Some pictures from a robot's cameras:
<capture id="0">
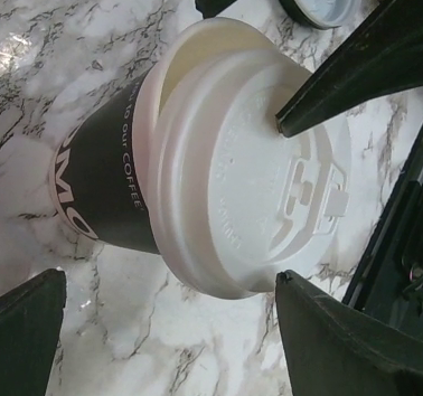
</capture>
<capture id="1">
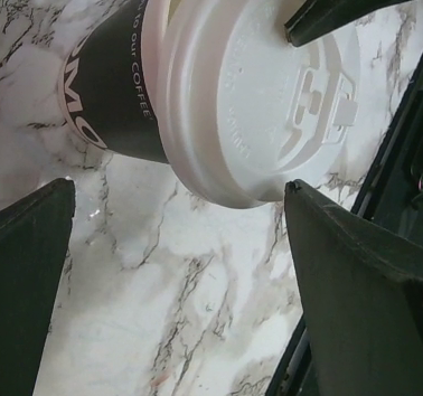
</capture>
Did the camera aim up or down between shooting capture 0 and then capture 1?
Down
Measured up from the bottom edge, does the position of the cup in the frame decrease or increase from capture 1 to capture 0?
Decrease
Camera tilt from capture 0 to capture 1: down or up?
Down
